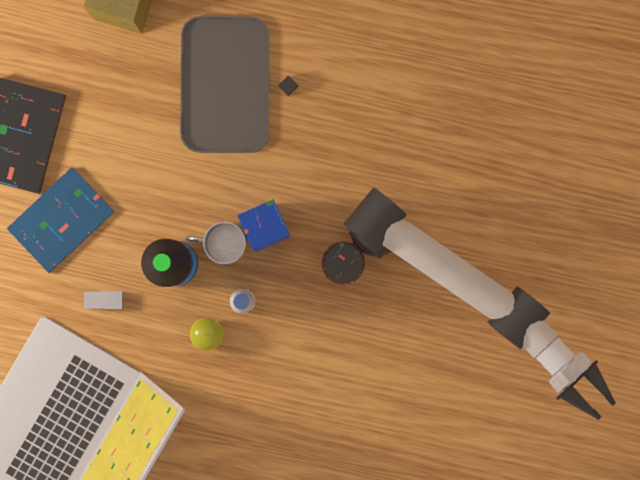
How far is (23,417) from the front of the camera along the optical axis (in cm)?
328.7

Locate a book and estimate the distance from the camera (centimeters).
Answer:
(60, 220), 329.2 centimeters

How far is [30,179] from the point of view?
3.285 metres

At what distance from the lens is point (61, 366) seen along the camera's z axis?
328.9cm

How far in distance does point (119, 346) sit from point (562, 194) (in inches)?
35.73

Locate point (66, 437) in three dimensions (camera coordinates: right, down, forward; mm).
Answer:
(-488, 380, 3285)

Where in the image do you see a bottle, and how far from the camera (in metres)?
[169, 262], 2.995 metres

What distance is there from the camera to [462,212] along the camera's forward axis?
3.311 meters

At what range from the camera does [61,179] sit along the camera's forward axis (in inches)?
129.67

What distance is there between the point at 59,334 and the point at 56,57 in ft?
1.761

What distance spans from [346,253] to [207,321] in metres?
0.309

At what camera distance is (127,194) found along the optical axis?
330.8 centimetres

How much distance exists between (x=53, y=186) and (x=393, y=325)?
2.327ft

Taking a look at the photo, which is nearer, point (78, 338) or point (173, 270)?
point (173, 270)

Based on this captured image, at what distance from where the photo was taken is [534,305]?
2996mm

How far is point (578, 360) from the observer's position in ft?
9.846

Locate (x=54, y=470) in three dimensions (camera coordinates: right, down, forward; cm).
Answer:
(-51.1, 44.3, 328.4)
